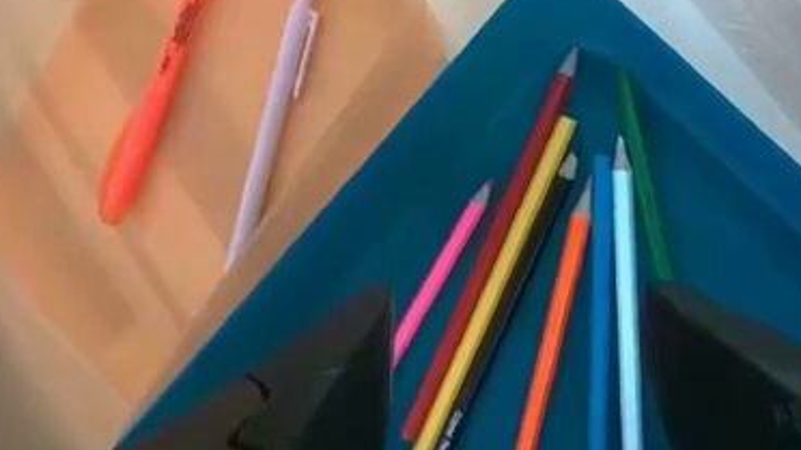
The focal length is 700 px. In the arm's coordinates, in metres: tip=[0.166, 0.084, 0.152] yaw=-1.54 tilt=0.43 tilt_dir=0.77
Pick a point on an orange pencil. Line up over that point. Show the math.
Orange pencil: pixel (575, 237)
Spot straight below the gripper: (604, 217)
Error right in the image ≈ -0.011 m
Error up in the image ≈ -0.008 m
Image right, in the arm's axes = (cos(yaw), sin(yaw)) = (cos(-1.54), sin(-1.54)) = (0.031, -1.000)
Image up, in the arm's axes = (-sin(yaw), cos(yaw)) = (1.000, 0.031)
Move = error right · image right + error up · image up = -0.011 · (0.031, -1.000) + (-0.008) · (1.000, 0.031) = (-0.008, 0.011) m
Goal = tip + move = (0.166, 0.084) + (-0.008, 0.011) = (0.158, 0.095) m
Length of the move = √((-0.008)² + 0.011²) = 0.014 m
Lined up before the move (within 0.02 m)? 0.014 < 0.02, so yes
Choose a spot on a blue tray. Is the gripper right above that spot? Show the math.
Blue tray: pixel (782, 257)
Spot straight below the gripper: (604, 217)
Error right in the image ≈ 0.063 m
Error up in the image ≈ -0.013 m
Image right, in the arm's axes = (cos(yaw), sin(yaw)) = (cos(-1.54), sin(-1.54)) = (0.031, -1.000)
Image up, in the arm's axes = (-sin(yaw), cos(yaw)) = (1.000, 0.031)
Move = error right · image right + error up · image up = 0.063 · (0.031, -1.000) + (-0.013) · (1.000, 0.031) = (-0.011, -0.063) m
Goal = tip + move = (0.166, 0.084) + (-0.011, -0.063) = (0.155, 0.021) m
Length of the move = √((-0.011)² + (-0.063)²) = 0.064 m
Lined up (within 0.02 m)? 0.064 ≥ 0.02, so no
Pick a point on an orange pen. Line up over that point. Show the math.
Orange pen: pixel (128, 169)
Spot straight below the gripper: (604, 217)
Error right in the image ≈ -0.221 m
Error up in the image ≈ 0.018 m
Image right, in the arm's axes = (cos(yaw), sin(yaw)) = (cos(-1.54), sin(-1.54)) = (0.031, -1.000)
Image up, in the arm's axes = (-sin(yaw), cos(yaw)) = (1.000, 0.031)
Move = error right · image right + error up · image up = -0.221 · (0.031, -1.000) + 0.018 · (1.000, 0.031) = (0.011, 0.222) m
Goal = tip + move = (0.166, 0.084) + (0.011, 0.222) = (0.177, 0.306) m
Length of the move = √(0.011² + 0.222²) = 0.222 m
Lined up before the move (within 0.02 m)? 0.222 ≥ 0.02, so no
